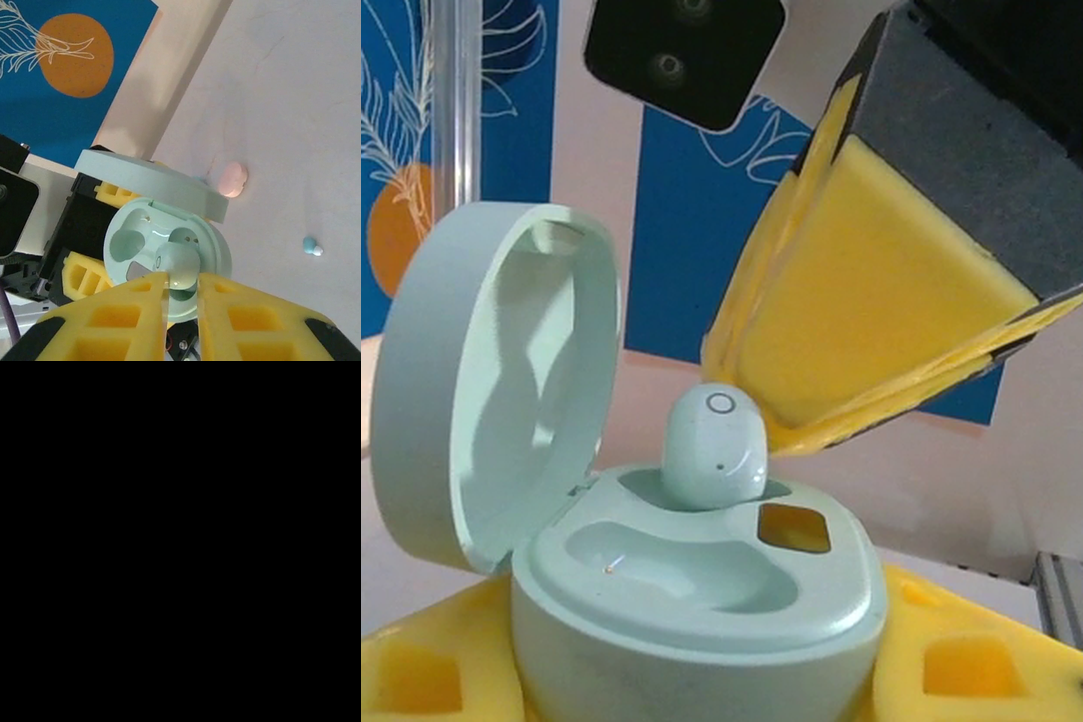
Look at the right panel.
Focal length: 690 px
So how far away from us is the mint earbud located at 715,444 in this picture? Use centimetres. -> 9.5 cm
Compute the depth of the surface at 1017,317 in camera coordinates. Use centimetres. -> 9.1 cm
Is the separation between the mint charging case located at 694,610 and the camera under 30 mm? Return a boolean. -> false
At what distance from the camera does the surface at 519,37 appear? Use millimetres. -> 767 mm
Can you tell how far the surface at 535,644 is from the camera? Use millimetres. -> 73 mm
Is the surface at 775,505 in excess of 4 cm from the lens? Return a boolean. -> true
